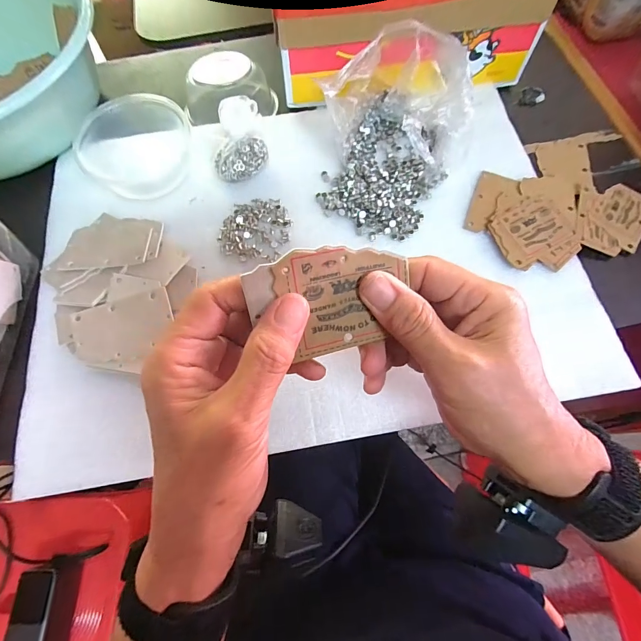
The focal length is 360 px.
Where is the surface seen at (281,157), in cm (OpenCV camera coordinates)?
(-4.3, -18.1, 39.7)

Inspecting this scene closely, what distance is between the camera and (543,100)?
0.439 meters

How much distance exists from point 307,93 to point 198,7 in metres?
0.369

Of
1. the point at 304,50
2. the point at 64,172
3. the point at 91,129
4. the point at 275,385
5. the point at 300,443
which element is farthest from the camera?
the point at 304,50

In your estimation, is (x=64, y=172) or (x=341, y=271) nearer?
(x=341, y=271)

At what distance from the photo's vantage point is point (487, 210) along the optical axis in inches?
14.14

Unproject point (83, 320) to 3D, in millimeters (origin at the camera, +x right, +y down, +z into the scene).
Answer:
(-207, 0, 311)

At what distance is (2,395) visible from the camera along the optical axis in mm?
316

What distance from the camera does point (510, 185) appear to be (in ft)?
1.220

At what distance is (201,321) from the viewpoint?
16.1 centimetres

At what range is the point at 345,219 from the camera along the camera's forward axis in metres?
0.363

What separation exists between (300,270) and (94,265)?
262 millimetres

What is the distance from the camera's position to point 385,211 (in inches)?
14.04

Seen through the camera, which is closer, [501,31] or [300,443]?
[300,443]

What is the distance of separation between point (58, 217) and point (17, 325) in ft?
0.391

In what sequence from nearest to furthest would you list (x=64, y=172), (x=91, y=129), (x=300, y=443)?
(x=300, y=443) < (x=91, y=129) < (x=64, y=172)

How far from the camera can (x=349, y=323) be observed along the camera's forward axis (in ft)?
0.614

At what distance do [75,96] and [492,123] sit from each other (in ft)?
1.545

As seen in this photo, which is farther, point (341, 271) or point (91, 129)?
point (91, 129)

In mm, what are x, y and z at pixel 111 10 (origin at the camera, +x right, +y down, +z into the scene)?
(-612, -905, 1039)

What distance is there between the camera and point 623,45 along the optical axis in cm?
51.7

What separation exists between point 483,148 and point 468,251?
13.5 cm

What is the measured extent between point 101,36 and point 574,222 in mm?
1364
